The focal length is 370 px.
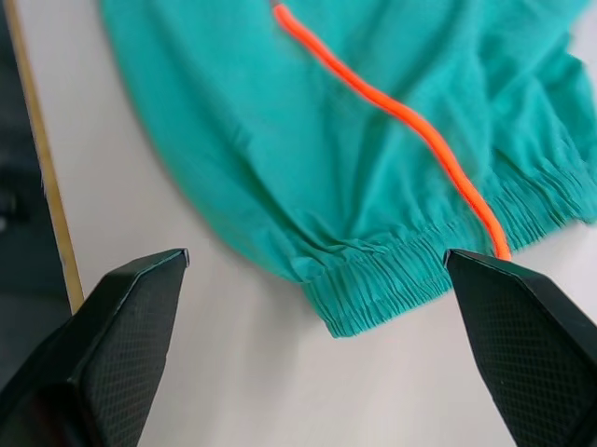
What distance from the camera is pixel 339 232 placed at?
5.75 inches

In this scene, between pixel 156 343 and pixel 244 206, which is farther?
pixel 244 206

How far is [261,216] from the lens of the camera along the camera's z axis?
0.488 feet

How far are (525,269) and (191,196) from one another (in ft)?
0.41

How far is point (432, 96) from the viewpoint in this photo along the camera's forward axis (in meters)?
0.17

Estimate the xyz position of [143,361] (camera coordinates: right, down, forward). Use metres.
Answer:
(-0.031, 0.028, 0.073)

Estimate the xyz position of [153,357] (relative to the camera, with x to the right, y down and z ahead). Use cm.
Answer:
(-3.1, 3.0, 7.8)

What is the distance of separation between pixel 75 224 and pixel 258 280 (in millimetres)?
83

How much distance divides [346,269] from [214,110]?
93 millimetres

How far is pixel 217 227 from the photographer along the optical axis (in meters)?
0.15

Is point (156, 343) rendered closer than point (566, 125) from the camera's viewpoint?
Yes

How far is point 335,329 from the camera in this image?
13.4 centimetres

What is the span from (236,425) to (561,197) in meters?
0.16

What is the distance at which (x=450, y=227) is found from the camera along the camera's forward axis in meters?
0.15

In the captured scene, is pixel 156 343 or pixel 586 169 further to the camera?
pixel 586 169

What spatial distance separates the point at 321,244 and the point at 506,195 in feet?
0.27

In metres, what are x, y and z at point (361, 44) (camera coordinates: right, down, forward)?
(0.031, -0.088, 0.181)

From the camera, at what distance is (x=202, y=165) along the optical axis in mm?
158

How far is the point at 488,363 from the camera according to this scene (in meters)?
0.08

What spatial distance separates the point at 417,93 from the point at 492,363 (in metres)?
0.13

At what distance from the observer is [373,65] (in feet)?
0.58
